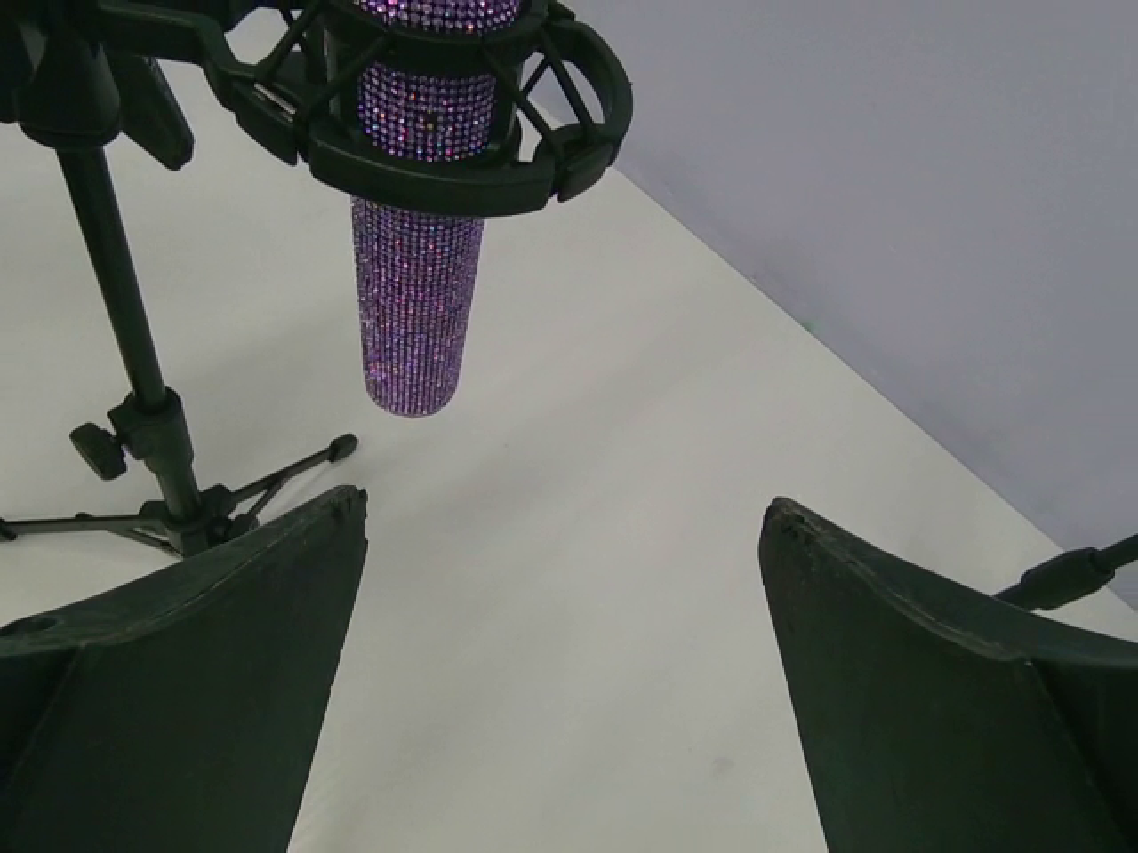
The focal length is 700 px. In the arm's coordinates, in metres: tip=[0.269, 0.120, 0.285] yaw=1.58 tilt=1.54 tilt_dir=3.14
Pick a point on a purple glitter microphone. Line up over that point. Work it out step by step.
Purple glitter microphone: at (416, 258)
Going straight down, the gripper lands at: (411, 769)
Offset right in the image ≈ -0.040 m
Offset up in the image ≈ 0.087 m
Image right, in the arm's axes = (cos(yaw), sin(yaw)) = (cos(1.58), sin(1.58)) = (-0.009, 1.000)
Image up, in the arm's axes = (-sin(yaw), cos(yaw)) = (-1.000, -0.009)
Move = offset right × image right + offset up × image up = -0.040 × (-0.009, 1.000) + 0.087 × (-1.000, -0.009) = (-0.087, -0.041) m
Goal = tip + move = (0.269, 0.120) + (-0.087, -0.041) = (0.182, 0.079) m
Length of the move = √((-0.087)² + (-0.041)²) = 0.096 m
Lined up before the move (within 0.02 m)? 0.096 ≥ 0.02, so no
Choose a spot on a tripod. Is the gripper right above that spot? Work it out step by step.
Tripod: at (68, 105)
Going straight down, the gripper lands at: (411, 769)
Offset right in the image ≈ -0.121 m
Offset up in the image ≈ 0.076 m
Image right, in the arm's axes = (cos(yaw), sin(yaw)) = (cos(1.58), sin(1.58)) = (-0.009, 1.000)
Image up, in the arm's axes = (-sin(yaw), cos(yaw)) = (-1.000, -0.009)
Move = offset right × image right + offset up × image up = -0.121 × (-0.009, 1.000) + 0.076 × (-1.000, -0.009) = (-0.075, -0.122) m
Goal = tip + move = (0.269, 0.120) + (-0.075, -0.122) = (0.194, -0.002) m
Length of the move = √((-0.075)² + (-0.122)²) = 0.143 m
Lined up (within 0.02 m)? 0.143 ≥ 0.02, so no
